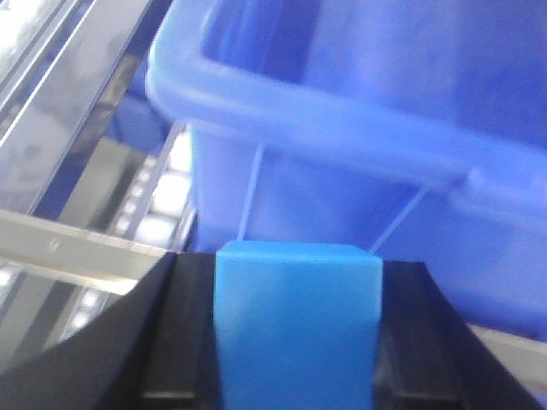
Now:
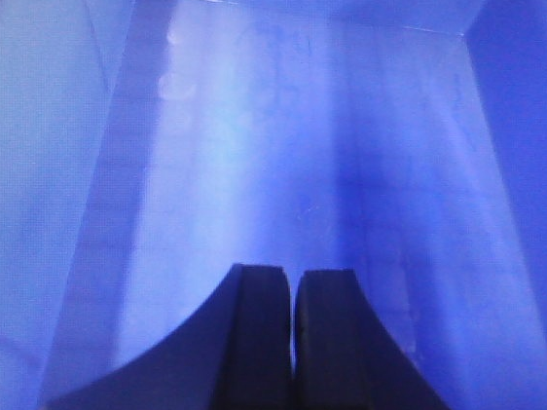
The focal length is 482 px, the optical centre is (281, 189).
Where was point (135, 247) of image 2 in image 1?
[309, 59]
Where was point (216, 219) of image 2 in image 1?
[366, 55]
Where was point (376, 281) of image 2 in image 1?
[484, 118]
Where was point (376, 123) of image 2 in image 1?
[493, 20]
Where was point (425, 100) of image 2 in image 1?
[534, 14]
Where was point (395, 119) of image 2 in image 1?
[509, 21]
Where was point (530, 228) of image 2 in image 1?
out of view
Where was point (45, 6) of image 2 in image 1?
out of view
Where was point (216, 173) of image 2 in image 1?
[367, 28]
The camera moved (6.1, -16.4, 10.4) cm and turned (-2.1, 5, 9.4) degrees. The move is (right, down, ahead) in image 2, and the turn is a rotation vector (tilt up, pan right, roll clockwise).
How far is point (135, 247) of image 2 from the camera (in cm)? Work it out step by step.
In image 1: (309, 59)
Lens distortion: small
Without the rotation = (309, 59) rotated by (2.1, -5, -9.4) degrees = (244, 40)
Parallax in y = 40 − 247 = -207 px
Pixels from centre = 40 − 189 = -149 px
Depth = (focal length × move down − pixels from centre × move ahead) / parallax = (482 × (-16.4) − (-149) × 10.4) / (-207) = (-7904.8 − (-1549.6)) / (-207) = -6355.2 / (-207) = 30.7 cm
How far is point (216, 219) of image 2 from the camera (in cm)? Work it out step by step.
In image 1: (366, 55)
Lens distortion: small
Without the rotation = (366, 55) rotated by (2.1, -5, -9.4) degrees = (300, 28)
Parallax in y = 28 − 219 = -191 px
Pixels from centre = 28 − 189 = -161 px
Depth = (focal length × move down − pixels from centre × move ahead) / parallax = (482 × (-16.4) − (-161) × 10.4) / (-191) = (-7904.8 − (-1674.4)) / (-191) = -6230.4 / (-191) = 32.6 cm
